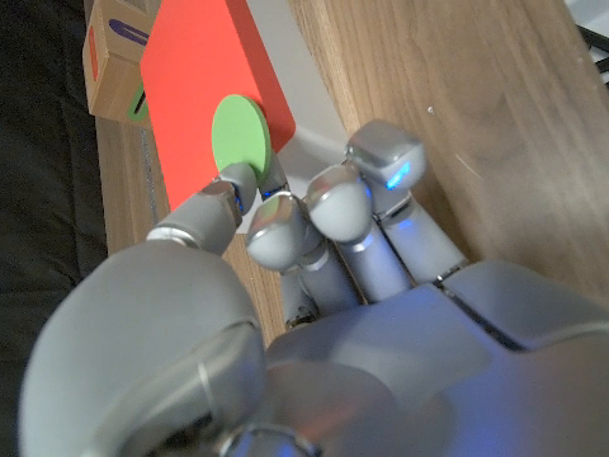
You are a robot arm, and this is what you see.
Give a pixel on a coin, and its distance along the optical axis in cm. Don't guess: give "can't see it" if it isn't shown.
(240, 130), 12 cm

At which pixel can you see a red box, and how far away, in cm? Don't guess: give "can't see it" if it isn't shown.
(193, 103), 19 cm

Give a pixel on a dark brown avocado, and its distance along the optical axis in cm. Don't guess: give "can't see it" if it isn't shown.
can't see it

